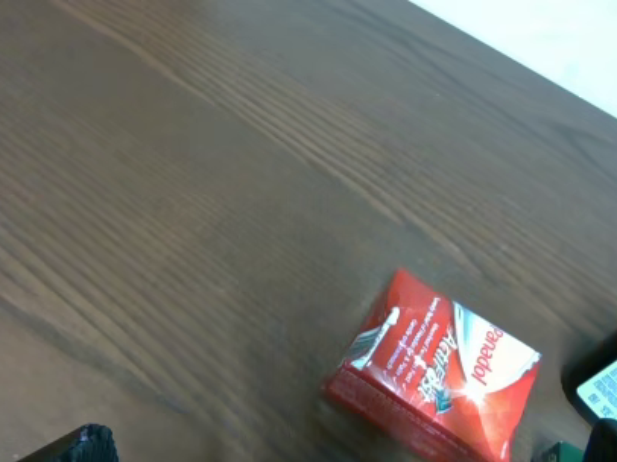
Operator: narrower than 200 mm, the red box? Reply YES or NO.
Robot: YES
Operator: Could you estimate how far the red box is from the camera? Use mm. Answer in a sentence.
Robot: That's 220 mm.
